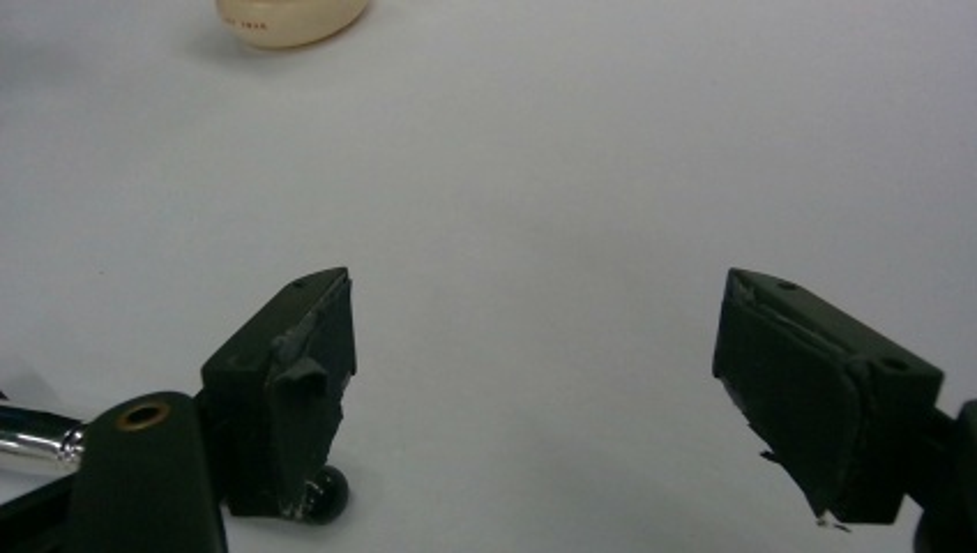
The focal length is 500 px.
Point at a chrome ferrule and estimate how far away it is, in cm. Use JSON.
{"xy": [35, 441], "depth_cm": 15.6}
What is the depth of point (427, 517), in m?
0.148
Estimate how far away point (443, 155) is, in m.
0.246
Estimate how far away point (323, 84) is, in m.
0.299
